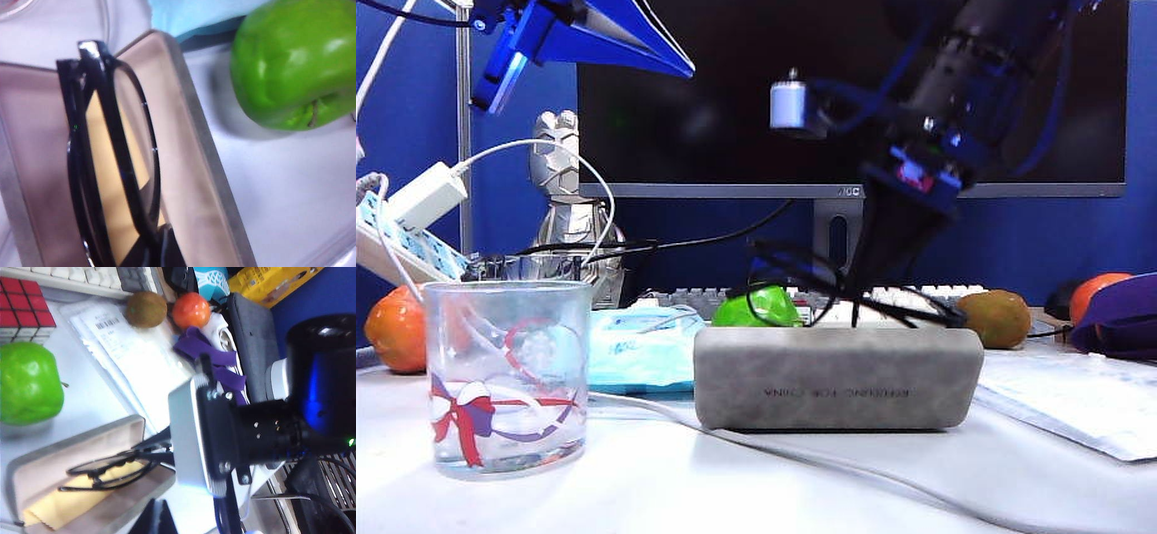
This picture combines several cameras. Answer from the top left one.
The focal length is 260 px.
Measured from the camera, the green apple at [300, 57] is 0.119 m away.
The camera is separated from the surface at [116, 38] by 0.186 m.
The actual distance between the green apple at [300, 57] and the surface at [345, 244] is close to 0.145 m.
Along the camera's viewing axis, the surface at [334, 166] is 0.190 m out.
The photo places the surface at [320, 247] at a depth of 0.183 m.
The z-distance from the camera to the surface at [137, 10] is 0.189 m.
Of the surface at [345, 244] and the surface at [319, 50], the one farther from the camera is the surface at [345, 244].
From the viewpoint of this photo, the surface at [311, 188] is 0.187 m away.
